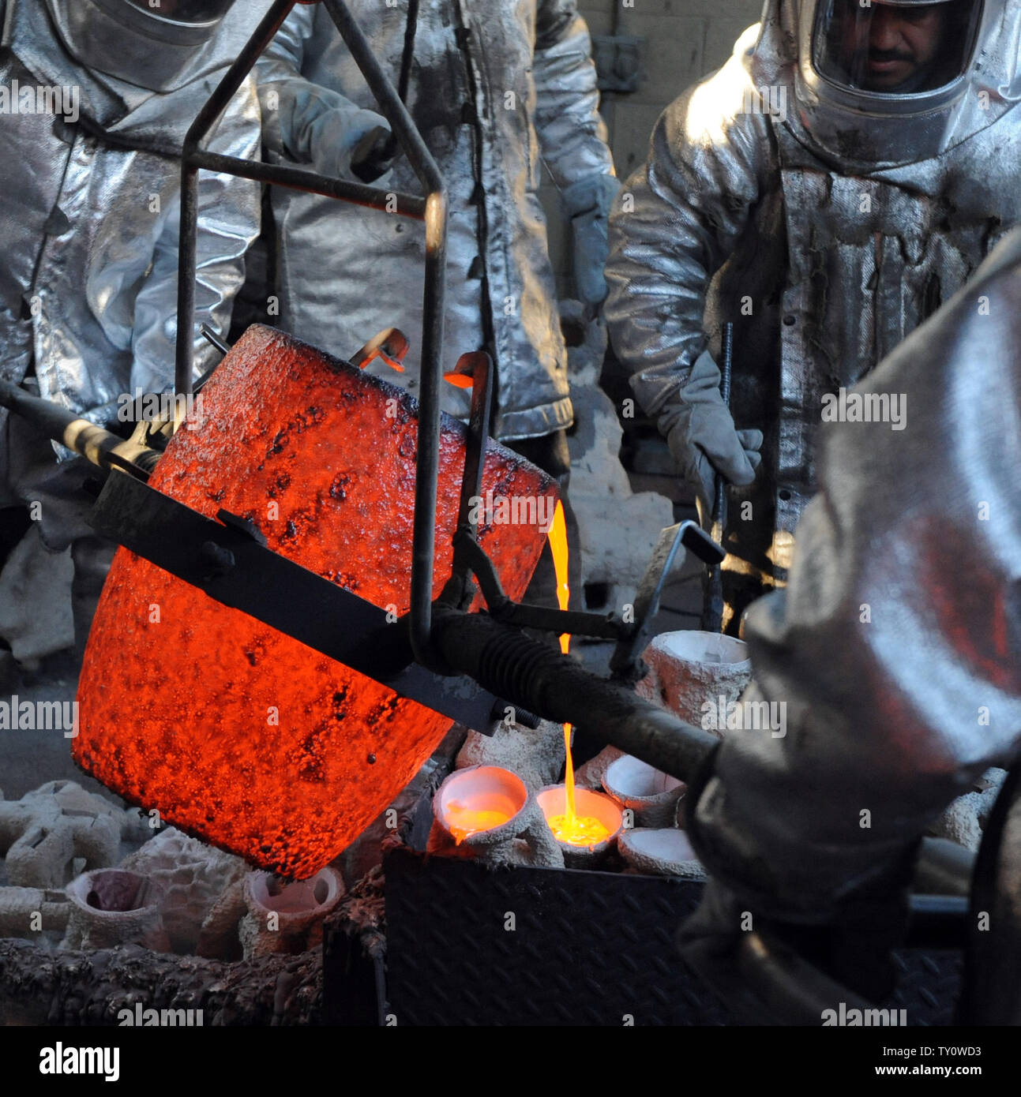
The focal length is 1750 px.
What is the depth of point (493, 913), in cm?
229.5
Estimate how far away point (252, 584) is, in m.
1.677
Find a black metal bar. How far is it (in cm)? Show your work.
Position in the image: (280, 595)
Edge pixels: (102, 492), (491, 716)
Span in pixels = √((491 - 102)² + (716 - 492)²) = 449 px
Real span ≈ 43.1 cm
Depth = focal length · real span / span in pixels = 1750 · 43.1 / 449 = 168.0 cm
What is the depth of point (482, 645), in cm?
162.8
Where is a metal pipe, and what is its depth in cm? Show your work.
Position in the image: (568, 692)
Edge pixels: (433, 624), (703, 760)
Span in pixels = √((703 - 433)² + (760 - 624)²) = 302 px
Real span ≈ 27.3 cm
Depth = focal length · real span / span in pixels = 1750 · 27.3 / 302 = 158.2 cm
